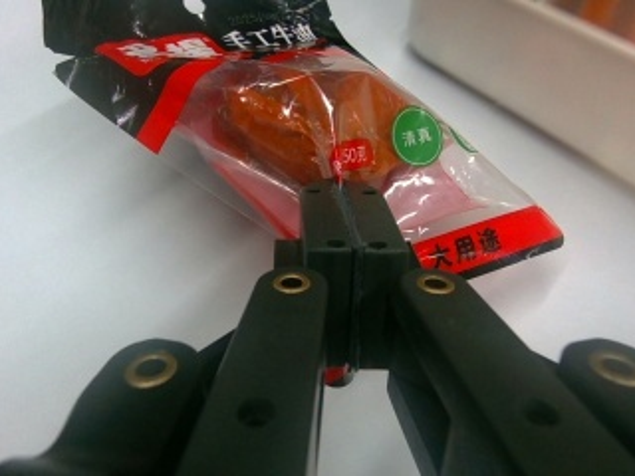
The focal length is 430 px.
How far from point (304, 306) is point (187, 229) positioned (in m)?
0.095

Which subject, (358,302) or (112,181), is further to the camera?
(112,181)

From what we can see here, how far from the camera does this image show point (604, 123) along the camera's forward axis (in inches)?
6.37

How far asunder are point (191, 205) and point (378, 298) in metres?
0.097

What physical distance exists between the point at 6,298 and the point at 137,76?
8.4 centimetres

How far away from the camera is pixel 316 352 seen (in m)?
0.060

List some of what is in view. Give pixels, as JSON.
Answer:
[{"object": "small red-and-clear snack packet", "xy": [306, 129]}]

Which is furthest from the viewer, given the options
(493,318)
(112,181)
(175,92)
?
(112,181)

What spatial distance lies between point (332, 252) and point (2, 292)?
11.7cm

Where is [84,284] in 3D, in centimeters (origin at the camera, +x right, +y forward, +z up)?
(-7.6, 13.9, -1.5)

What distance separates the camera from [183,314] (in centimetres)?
13.6

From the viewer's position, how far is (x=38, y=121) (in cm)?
17.3

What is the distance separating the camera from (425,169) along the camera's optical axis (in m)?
0.121

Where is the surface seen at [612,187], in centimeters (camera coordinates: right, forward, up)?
(12.1, 17.8, 2.1)

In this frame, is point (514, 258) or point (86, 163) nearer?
point (514, 258)

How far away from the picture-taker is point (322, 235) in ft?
0.285

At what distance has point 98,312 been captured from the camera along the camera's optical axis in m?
0.134

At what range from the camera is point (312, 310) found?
2.71 inches
